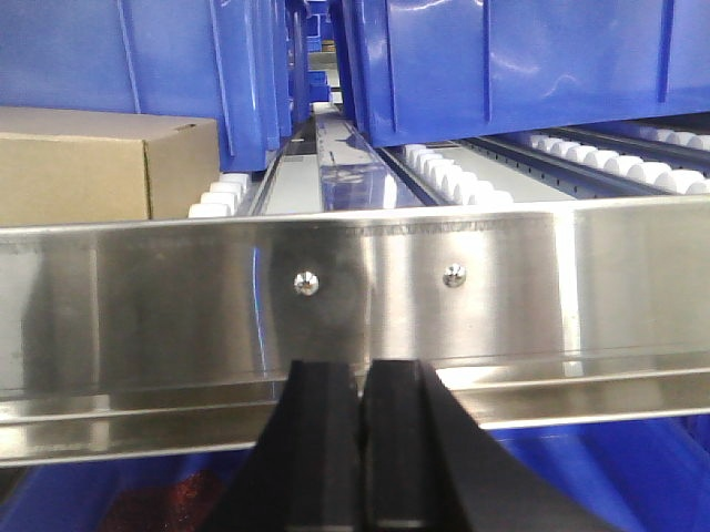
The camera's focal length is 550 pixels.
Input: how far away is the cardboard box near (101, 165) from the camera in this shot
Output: 25.8 cm
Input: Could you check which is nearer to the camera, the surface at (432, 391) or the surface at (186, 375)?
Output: the surface at (432, 391)
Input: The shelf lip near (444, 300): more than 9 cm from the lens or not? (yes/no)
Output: yes
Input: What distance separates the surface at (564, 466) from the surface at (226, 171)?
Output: 71.9 cm
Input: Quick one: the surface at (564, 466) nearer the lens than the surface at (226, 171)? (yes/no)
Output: no
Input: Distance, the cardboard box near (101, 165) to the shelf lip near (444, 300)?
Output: 17.1 cm
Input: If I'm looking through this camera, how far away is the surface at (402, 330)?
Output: 20.6 cm
